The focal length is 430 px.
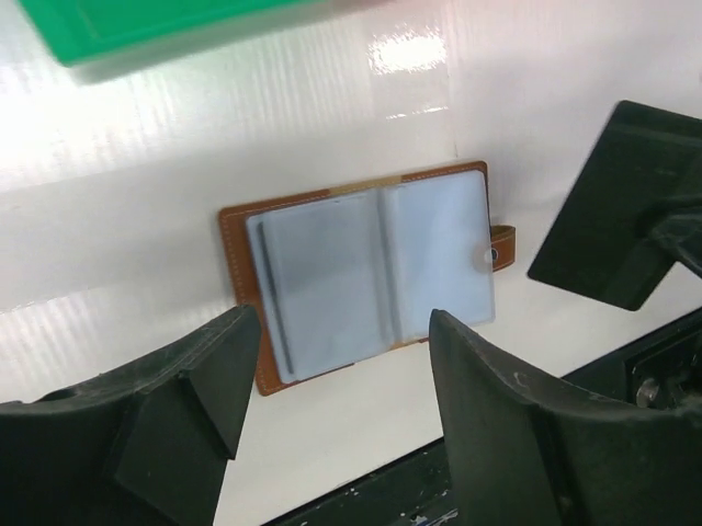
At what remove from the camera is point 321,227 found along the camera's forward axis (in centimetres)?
22.1

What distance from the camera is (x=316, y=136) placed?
21.6 cm

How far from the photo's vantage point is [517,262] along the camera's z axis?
0.951 feet

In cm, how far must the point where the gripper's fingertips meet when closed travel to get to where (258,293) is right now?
8.5

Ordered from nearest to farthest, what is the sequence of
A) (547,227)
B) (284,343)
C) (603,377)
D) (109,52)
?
(109,52)
(284,343)
(547,227)
(603,377)

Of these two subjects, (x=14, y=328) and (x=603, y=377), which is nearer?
(x=14, y=328)

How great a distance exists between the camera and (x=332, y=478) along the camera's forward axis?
0.272 meters

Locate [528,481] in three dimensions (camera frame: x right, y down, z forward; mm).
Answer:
(26, 32, 63)

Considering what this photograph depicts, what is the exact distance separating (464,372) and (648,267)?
0.431 feet

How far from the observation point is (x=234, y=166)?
0.204 meters

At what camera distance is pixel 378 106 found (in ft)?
0.739

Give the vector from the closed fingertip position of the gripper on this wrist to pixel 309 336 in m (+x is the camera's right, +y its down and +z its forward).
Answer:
(-0.020, 0.022, 0.084)

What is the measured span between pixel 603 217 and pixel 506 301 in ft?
0.412

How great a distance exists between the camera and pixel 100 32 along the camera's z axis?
147 millimetres

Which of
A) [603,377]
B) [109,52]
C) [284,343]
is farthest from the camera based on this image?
[603,377]

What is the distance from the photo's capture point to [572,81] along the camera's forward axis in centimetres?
27.1

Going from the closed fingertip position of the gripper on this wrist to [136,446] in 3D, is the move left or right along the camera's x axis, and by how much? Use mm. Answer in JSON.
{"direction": "left", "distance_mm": 31}

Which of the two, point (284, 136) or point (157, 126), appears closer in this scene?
point (157, 126)

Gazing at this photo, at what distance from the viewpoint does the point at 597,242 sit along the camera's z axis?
0.184 meters

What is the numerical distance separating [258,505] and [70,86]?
23.9 centimetres

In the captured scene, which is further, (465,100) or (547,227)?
(547,227)

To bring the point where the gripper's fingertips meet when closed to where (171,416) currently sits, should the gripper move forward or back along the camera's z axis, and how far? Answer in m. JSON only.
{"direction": "back", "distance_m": 0.068}

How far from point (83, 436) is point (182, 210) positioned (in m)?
0.158

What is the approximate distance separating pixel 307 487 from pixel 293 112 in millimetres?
220

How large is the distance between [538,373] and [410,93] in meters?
0.183

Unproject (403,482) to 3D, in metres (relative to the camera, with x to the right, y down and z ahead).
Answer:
(0.033, 0.150, 0.297)

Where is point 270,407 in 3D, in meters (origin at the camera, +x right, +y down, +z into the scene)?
(-0.048, 0.079, 0.242)
